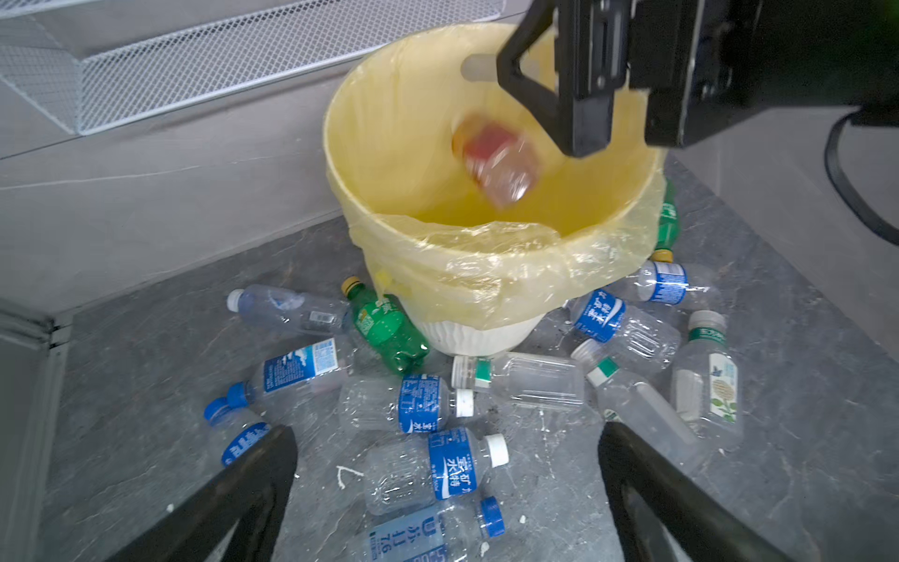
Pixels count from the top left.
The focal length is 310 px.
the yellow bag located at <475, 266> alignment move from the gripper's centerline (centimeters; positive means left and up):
[-1.7, +0.7]
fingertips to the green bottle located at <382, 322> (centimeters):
34.1
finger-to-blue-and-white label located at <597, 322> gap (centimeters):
38.5
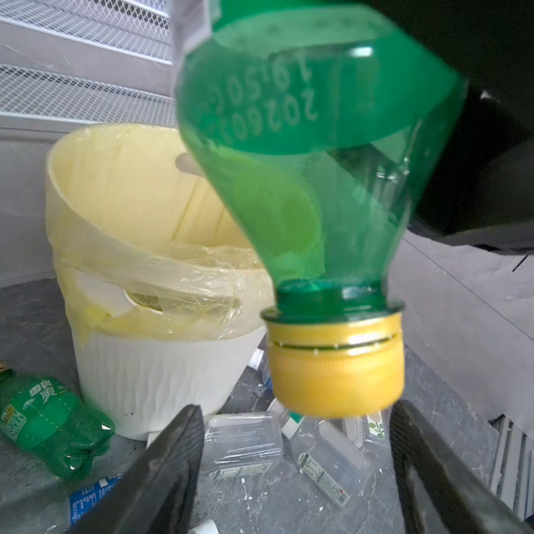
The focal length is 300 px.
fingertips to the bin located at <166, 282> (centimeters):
14.5
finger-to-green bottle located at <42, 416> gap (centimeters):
36.3
